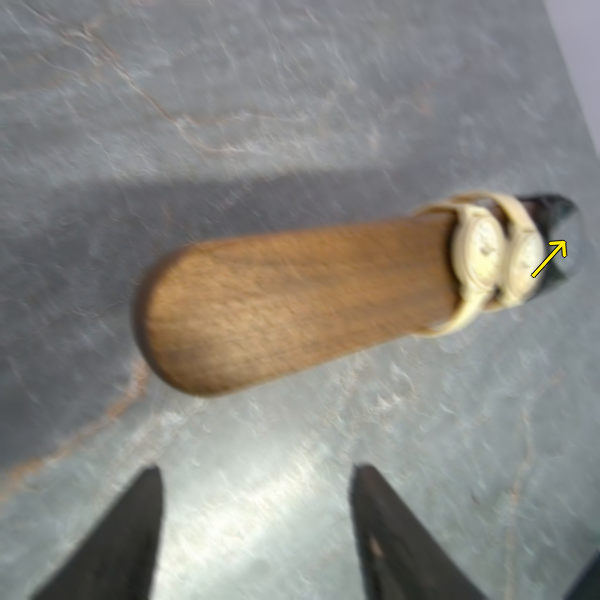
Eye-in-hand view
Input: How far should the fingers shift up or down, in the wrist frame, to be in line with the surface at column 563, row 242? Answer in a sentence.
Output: Seen from the wrist camera, the surface at column 563, row 242 sits off the gripper axis vertically, at 2.9 centimetres up.
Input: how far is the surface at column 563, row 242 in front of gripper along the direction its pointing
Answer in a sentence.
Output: The surface at column 563, row 242 lies ahead of the gripper tips, along the gripper axis, by 11.4 centimetres.
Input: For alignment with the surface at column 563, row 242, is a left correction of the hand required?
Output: No
